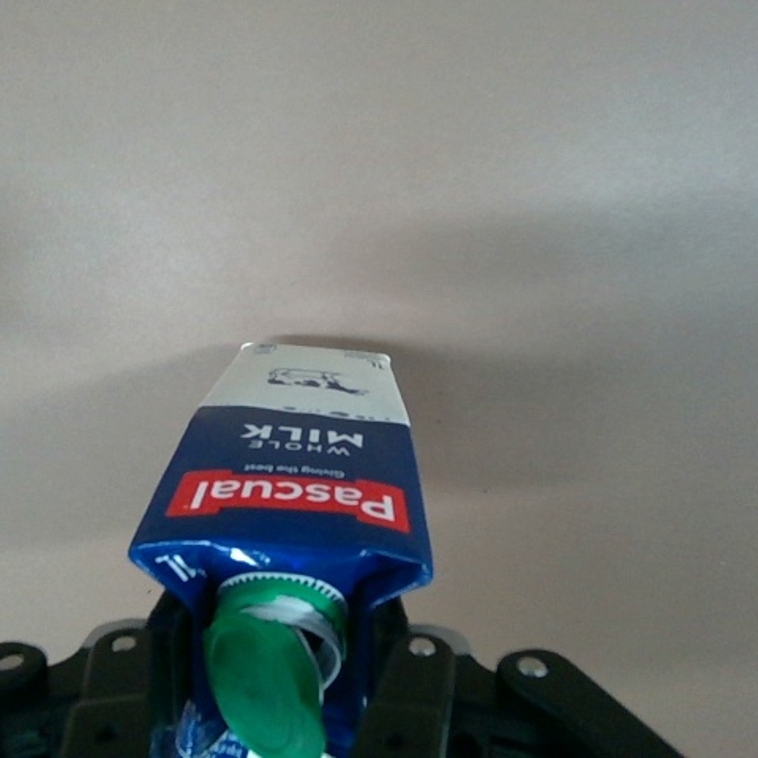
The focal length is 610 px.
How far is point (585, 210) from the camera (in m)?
0.328
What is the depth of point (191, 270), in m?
0.337
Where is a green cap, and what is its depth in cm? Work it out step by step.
Pixel: (261, 670)
Edges: (213, 691), (318, 680)
Span in the image = √((318 − 213)² + (691 − 680)²) = 106 px
Real span ≈ 2.3 cm
Depth = focal length × real span ÷ span in the image = 610 × 2.3 ÷ 106 = 13.2 cm
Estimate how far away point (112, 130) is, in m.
0.321
